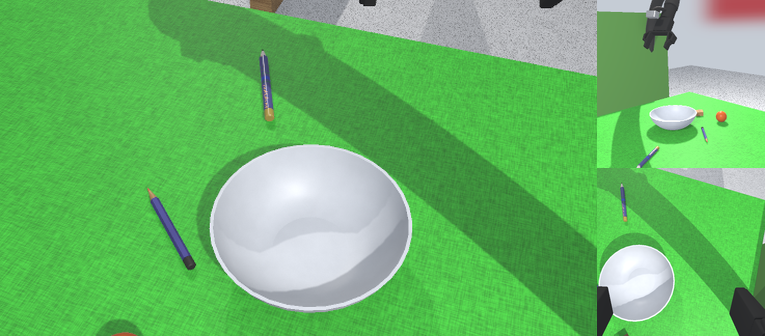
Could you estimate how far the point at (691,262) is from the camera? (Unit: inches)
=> 15.9 inches.
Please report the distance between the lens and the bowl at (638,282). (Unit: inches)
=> 14.8 inches.
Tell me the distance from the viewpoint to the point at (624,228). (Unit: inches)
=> 16.1 inches.
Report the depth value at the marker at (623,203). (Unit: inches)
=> 16.3 inches.
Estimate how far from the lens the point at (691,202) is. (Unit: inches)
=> 17.4 inches.
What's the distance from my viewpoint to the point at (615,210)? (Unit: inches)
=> 16.5 inches.
